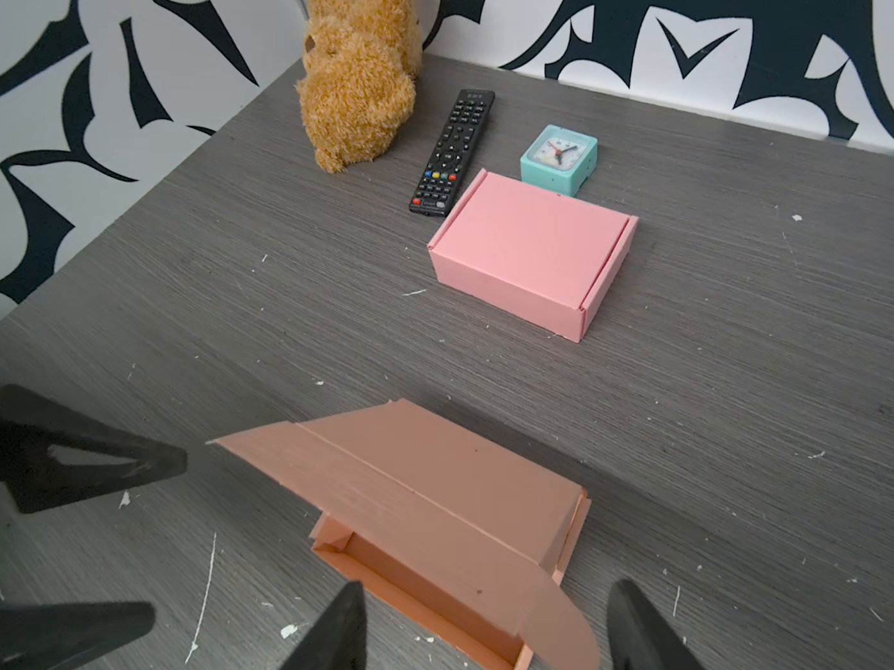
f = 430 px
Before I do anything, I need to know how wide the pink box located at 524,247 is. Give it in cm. 10.9
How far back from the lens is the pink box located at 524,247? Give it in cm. 36.5
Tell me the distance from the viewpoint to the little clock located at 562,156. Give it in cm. 43.4
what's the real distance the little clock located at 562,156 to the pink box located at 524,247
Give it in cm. 13.1
